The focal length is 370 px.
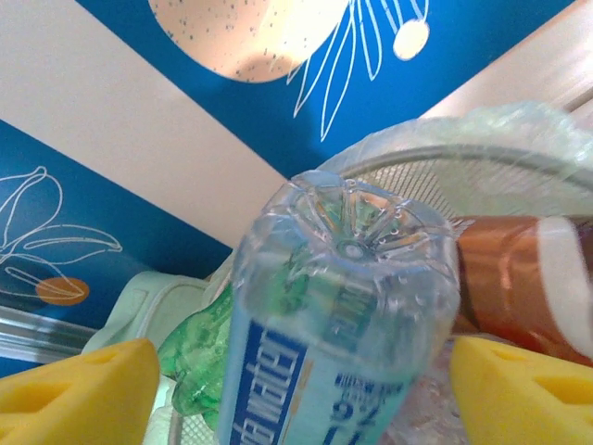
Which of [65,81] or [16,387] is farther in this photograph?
[65,81]

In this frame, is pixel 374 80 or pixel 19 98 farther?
pixel 374 80

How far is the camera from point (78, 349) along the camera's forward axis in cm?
51.8

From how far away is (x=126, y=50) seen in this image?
0.952ft

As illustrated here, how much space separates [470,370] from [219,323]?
0.435 ft

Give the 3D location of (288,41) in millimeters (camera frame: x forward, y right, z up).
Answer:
(317, -7, 158)

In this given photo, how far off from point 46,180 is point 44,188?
0.46 inches

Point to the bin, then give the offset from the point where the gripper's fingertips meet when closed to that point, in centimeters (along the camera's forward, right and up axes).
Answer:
(482, 166), offset (7.6, 8.5, 6.1)

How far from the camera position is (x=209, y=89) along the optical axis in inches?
12.96

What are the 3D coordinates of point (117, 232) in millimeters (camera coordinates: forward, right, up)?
(419, -208, -12)

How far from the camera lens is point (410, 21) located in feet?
1.09

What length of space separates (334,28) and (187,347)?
0.28 m

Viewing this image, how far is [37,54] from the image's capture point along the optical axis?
27.7cm

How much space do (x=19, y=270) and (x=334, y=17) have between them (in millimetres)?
440

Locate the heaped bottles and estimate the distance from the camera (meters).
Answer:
(506,279), 0.132 meters

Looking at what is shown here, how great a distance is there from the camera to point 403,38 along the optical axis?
0.34m

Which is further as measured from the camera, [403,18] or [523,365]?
[403,18]

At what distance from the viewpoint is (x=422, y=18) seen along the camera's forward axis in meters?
0.33

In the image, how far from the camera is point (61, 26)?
0.27 m
